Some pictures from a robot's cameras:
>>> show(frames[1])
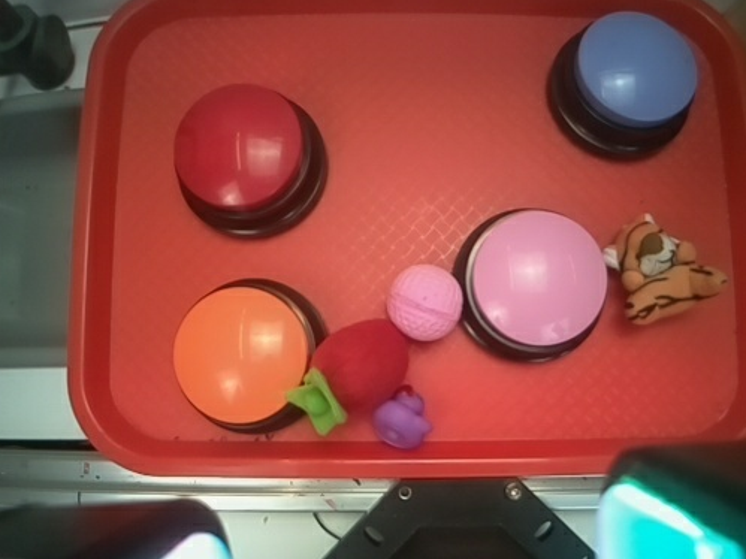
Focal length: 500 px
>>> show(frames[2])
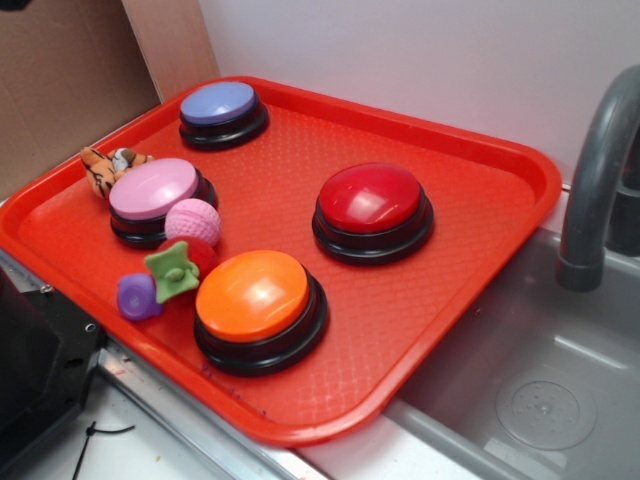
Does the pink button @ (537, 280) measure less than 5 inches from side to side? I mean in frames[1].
Yes
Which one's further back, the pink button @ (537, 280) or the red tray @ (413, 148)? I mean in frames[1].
The red tray
